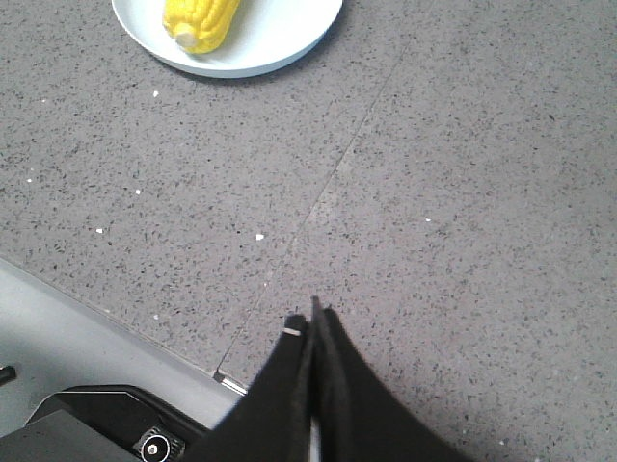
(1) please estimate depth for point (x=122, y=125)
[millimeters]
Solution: 344
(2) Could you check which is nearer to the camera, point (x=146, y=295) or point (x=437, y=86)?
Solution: point (x=146, y=295)
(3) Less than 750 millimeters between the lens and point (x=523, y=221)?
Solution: yes
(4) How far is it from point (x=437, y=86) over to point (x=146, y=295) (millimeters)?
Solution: 261
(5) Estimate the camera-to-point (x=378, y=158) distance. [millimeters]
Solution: 339
